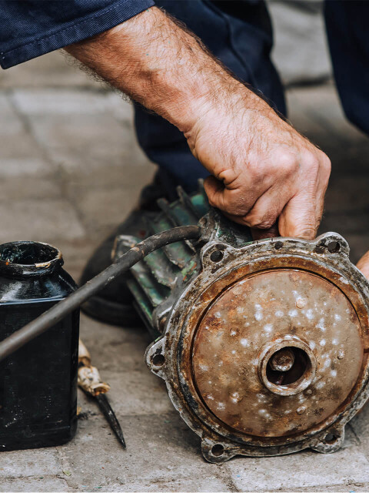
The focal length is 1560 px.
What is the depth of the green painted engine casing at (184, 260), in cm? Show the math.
Opposite edges: (247, 227), (149, 329)
Physical size ~ 10.8 cm
Size in pixels = sqrt((247 - 149)**2 + (329 - 227)**2) = 141 px
Depth = focal length * physical size / size in pixels = 1560 * 10.8 / 141 = 119.5 cm
